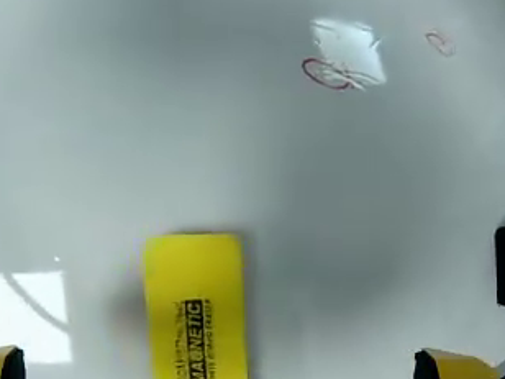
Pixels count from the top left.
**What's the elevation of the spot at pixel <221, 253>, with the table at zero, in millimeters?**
About 25 millimetres

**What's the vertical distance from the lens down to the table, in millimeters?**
About 193 millimetres

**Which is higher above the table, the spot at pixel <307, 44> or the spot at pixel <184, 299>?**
The spot at pixel <184, 299>

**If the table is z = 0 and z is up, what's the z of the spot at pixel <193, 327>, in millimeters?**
About 26 millimetres

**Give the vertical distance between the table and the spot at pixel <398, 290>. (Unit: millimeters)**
About 0 millimetres

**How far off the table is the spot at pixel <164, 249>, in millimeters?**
About 23 millimetres

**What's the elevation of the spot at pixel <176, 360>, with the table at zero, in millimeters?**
About 26 millimetres

